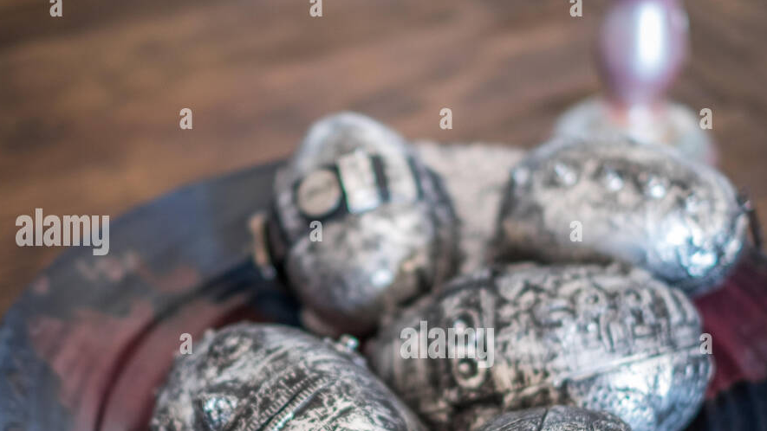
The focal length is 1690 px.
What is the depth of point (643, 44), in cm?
69.8
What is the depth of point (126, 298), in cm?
60.5
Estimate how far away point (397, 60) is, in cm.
79.5
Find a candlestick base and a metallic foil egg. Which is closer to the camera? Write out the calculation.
Candlestick base: pixel (641, 125), depth ≈ 72.1 cm
Metallic foil egg: pixel (547, 348), depth ≈ 52.0 cm
Compare the depths: 52.0 < 72.1
Closer: metallic foil egg
